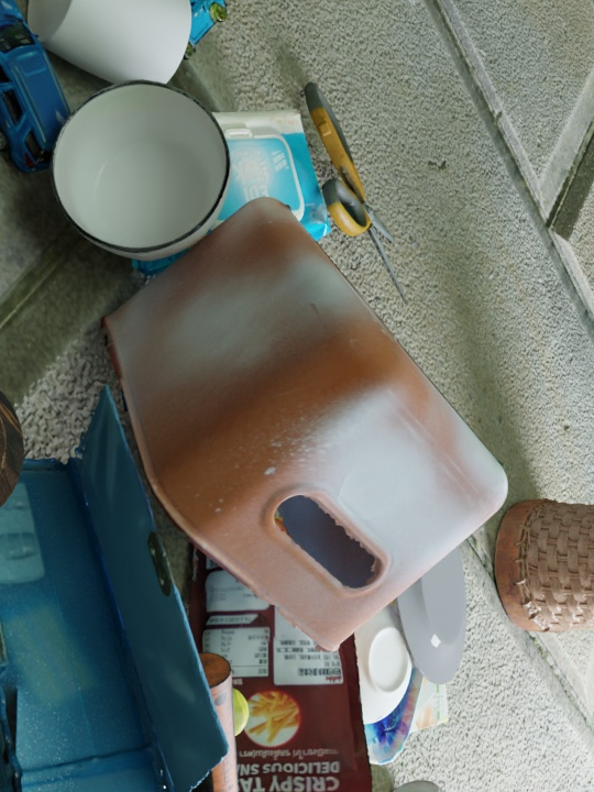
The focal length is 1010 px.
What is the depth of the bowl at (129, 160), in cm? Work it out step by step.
Edges: (50, 168), (230, 168)
Real size: about 12.0 cm
Size in pixels = 230 - 50 = 180 px
Distance = focal length * real size / size in pixels = 1010 * 12.0 / 180 = 67.3 cm
